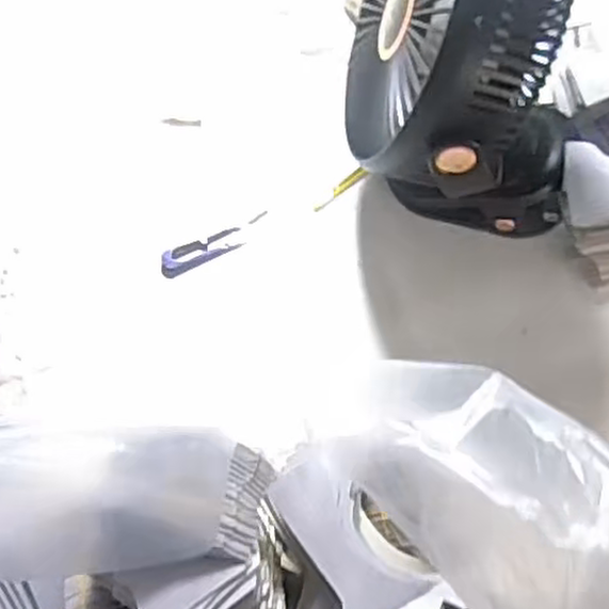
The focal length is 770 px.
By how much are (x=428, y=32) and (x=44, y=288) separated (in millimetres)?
372

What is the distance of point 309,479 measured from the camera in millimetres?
441

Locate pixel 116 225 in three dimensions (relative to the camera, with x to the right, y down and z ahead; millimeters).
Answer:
(-169, -66, 706)

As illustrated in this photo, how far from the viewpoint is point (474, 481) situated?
0.999ft

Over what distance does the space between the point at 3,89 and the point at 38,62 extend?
45mm

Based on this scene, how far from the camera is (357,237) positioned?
2.296 feet

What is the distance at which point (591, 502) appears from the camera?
0.280 metres

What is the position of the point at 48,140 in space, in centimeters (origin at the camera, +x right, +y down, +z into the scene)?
(-23.1, -14.3, 72.1)

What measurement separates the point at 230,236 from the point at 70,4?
0.294 m

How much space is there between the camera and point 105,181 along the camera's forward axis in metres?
0.717

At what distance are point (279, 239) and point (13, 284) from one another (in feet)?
0.771

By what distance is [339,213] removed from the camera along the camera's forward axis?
709mm

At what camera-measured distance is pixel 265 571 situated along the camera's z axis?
0.448 meters

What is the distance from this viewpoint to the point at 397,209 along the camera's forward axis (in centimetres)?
70.5

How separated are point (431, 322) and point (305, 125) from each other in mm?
225

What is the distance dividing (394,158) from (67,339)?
0.313 m

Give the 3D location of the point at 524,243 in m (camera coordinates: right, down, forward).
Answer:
(0.185, -0.046, 0.680)

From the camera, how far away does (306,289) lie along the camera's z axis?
2.271ft
